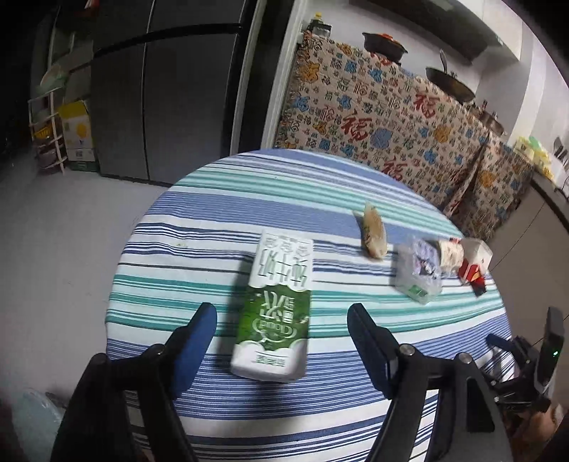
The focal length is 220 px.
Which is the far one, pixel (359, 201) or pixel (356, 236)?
pixel (359, 201)
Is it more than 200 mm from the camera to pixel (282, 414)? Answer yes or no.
No.
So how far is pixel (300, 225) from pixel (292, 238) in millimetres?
81
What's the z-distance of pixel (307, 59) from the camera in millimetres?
586
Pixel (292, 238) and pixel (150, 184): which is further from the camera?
pixel (150, 184)
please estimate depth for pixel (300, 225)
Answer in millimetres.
280
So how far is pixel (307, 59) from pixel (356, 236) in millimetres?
746
